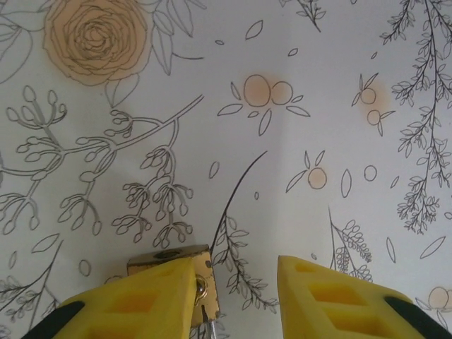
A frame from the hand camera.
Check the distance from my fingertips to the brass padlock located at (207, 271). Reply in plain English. Measured from the fingertips, the brass padlock located at (207, 271) is 0.4 in away.
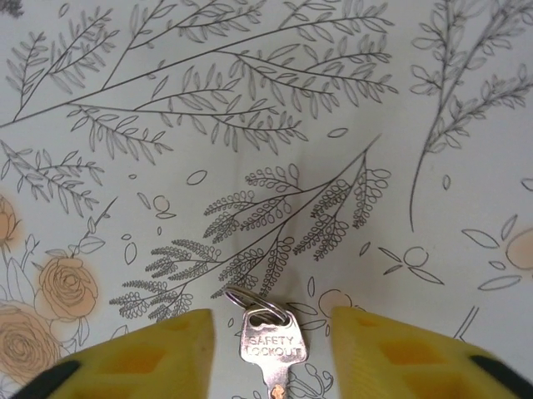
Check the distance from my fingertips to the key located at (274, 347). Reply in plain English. Measured from the fingertips, the key located at (274, 347) is 0.9 in away.
